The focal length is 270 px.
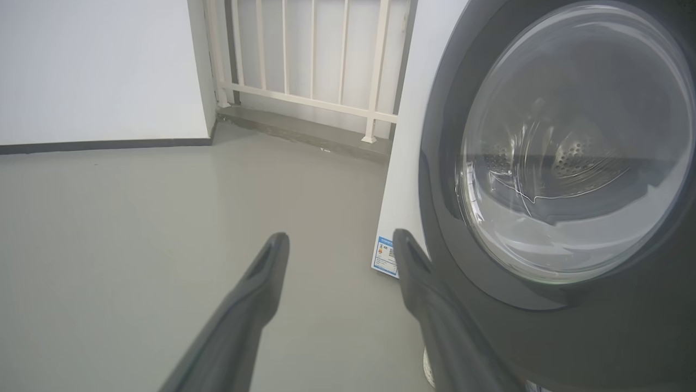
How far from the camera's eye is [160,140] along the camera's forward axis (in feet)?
4.321

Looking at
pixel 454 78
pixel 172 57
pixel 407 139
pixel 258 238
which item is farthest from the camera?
pixel 172 57

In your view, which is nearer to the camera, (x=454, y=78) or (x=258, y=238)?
(x=454, y=78)

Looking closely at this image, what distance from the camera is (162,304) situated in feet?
2.023

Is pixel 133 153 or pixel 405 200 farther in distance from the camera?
pixel 133 153

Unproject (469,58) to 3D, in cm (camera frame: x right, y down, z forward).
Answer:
(18.6, -21.0, 40.5)

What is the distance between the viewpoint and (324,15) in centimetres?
112.5

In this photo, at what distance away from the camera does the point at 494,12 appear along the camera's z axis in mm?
366

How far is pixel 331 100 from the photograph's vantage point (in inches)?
52.40

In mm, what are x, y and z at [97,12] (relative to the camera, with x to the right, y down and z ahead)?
(-991, -725, 985)

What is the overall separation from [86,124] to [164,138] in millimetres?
324

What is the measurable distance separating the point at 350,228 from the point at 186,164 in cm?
84.5

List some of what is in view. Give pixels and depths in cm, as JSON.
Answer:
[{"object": "white wall", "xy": [91, 65], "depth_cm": 106.7}, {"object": "white railing", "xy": [313, 59], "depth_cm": 123.4}]

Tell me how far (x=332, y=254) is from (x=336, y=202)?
0.272m

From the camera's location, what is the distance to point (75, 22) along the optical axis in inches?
38.45

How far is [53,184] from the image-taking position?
1.023 metres

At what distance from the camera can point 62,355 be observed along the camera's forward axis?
50.0 cm

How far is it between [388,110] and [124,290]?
1.142 meters
